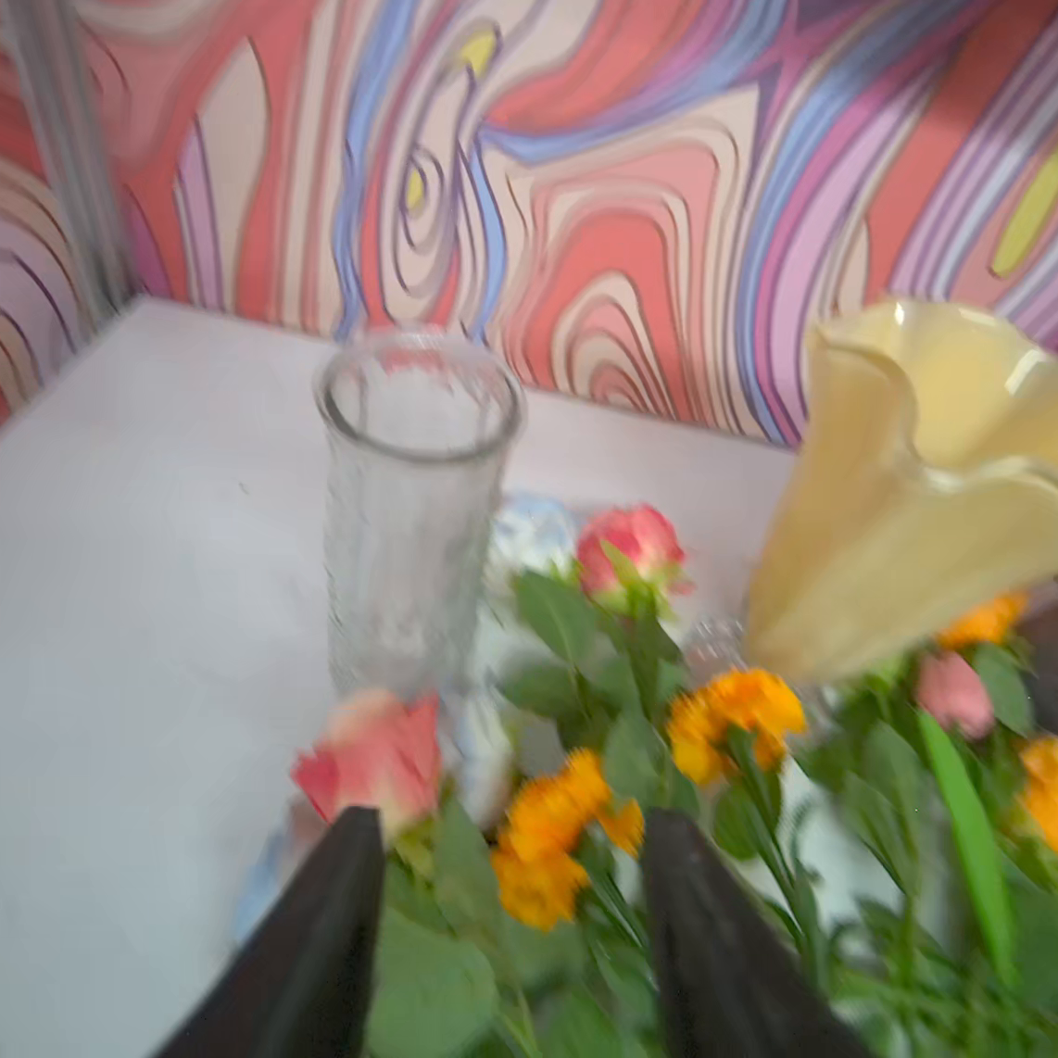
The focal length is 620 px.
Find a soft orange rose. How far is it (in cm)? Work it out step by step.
Pixel: (371, 762)
Edge pixels: (308, 754), (440, 773)
Size in pixels = √((440 - 308)² + (773 - 754)²) = 133 px
Actual size ≈ 5.5 cm
Distance = focal length · actual size / size in pixels = 620 · 5.5 / 133 = 25.6 cm
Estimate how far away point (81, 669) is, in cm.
33.5
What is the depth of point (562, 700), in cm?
34.5
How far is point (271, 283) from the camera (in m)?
0.574
